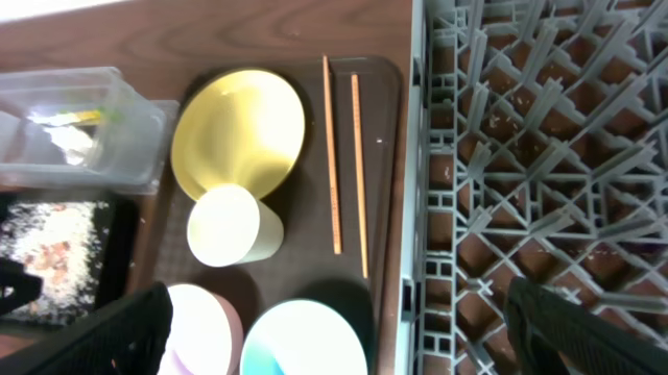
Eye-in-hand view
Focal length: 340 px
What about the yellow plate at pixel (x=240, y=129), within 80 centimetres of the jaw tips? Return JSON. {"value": true}
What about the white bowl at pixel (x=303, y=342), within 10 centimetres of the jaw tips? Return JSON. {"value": false}
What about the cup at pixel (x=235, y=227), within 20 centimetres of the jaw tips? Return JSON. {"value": false}
